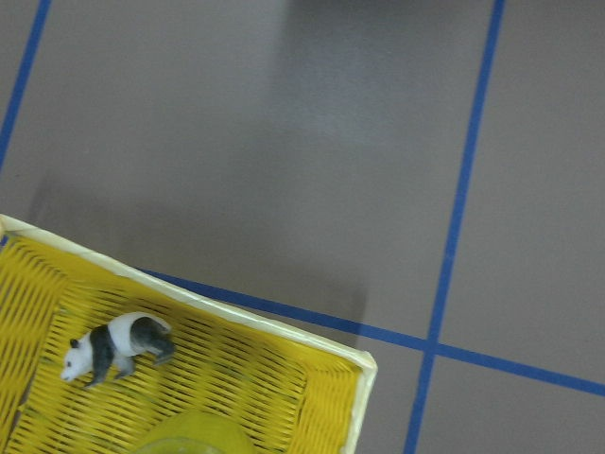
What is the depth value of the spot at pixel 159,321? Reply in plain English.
The camera is separated from the spot at pixel 159,321 by 34.5 centimeters.
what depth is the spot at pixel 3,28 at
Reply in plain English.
From the viewpoint of this photo, the spot at pixel 3,28 is 39.0 centimeters away.
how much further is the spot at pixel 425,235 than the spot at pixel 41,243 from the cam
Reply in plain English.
Measured from the camera, the spot at pixel 425,235 sits behind the spot at pixel 41,243 by 7.3 centimeters.
